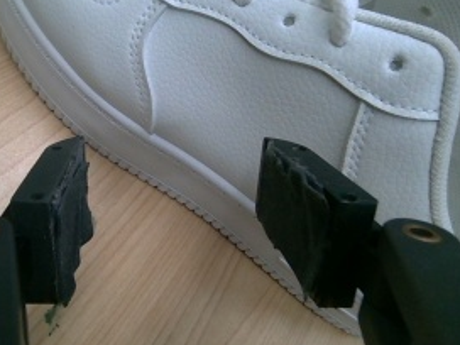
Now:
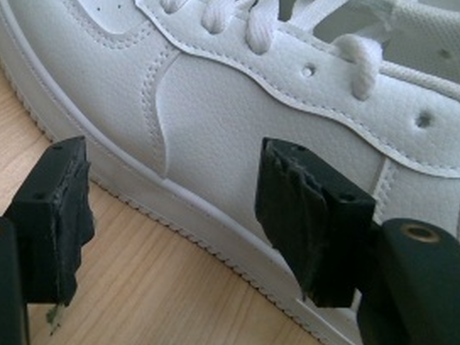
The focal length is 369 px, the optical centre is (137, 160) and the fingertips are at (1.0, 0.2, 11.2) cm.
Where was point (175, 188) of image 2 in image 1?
[161, 144]
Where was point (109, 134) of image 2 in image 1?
[97, 89]
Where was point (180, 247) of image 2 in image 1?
[168, 208]
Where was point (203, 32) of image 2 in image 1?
out of view
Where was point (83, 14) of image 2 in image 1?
out of view
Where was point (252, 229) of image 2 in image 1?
[236, 184]
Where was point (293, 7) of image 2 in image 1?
out of view
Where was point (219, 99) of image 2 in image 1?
[203, 51]
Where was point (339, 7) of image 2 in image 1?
out of view
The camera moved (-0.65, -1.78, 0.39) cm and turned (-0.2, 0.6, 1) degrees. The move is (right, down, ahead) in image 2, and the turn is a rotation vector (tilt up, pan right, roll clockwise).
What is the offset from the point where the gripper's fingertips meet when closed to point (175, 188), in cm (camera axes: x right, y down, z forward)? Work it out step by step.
Match in image 1: (161, 144)
Lens distortion: small
With the camera's turn undone = (161, 144) rotated by (0.2, -0.6, -1) degrees = (157, 142)
Shift in y = 142 - 188 = -46 px
Pixels from centre = 142 - 160 = -18 px
Depth = (focal length · move down - pixels from centre · move ahead) / shift = (369 · (-1.78) - (-18) · 0.39) / (-46) = (-656.82 - (-7.02)) / (-46) = -649.8 / (-46) = 14.1 cm
Right of the camera = (x - centre x) · depth / focal length = (175 - 137) · 14.1 / 369 = 1.5 cm
Down from the camera = (y - centre y) · depth / focal length = (188 - 160) · 14.1 / 369 = 1.1 cm
Offset = (right, down, depth) - fingertips = (1.5, 1.1, 14.1) - (1.0, 0.2, 11.2) = (0.5, 0.9, 2.9) cm
Is that point where the fingertips would close? no
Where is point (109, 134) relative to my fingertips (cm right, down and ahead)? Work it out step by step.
Match in image 1: (97, 89)
Lens distortion: small
With the camera's turn undone = (97, 89) rotated by (0.2, -0.6, -1) degrees = (92, 88)
Shift in y = 88 - 134 = -46 px
Pixels from centre = 88 - 160 = -72 px
Depth = (focal length · move down - pixels from centre · move ahead) / shift = (369 · (-1.78) - (-72) · 0.39) / (-46) = (-656.82 - (-28.08)) / (-46) = -628.74 / (-46) = 13.7 cm
Right of the camera = (x - centre x) · depth / focal length = (109 - 137) · 13.7 / 369 = -1.0 cm
Down from the camera = (y - centre y) · depth / focal length = (134 - 160) · 13.7 / 369 = -1.0 cm
Offset = (right, down, depth) - fingertips = (-1.0, -1.0, 13.7) - (1.0, 0.2, 11.2) = (-2.0, -1.2, 2.5) cm
Is that point where the fingertips would close? no
